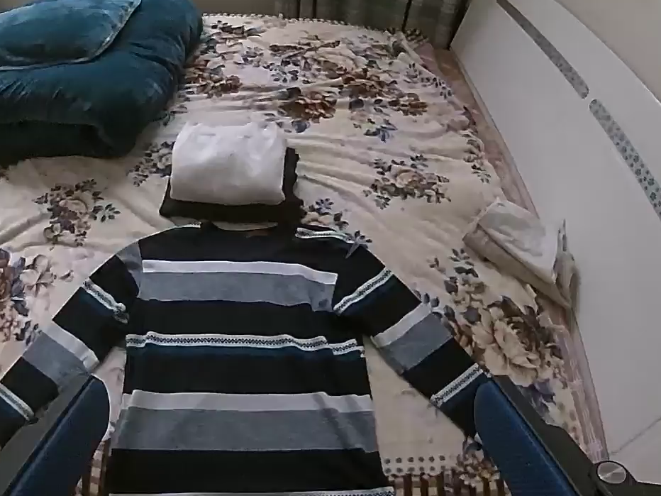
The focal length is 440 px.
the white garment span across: 10.0 in
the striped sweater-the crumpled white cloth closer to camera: the striped sweater
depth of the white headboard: 26.9 in
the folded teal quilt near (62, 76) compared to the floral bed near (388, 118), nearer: the folded teal quilt
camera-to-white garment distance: 37.5 in
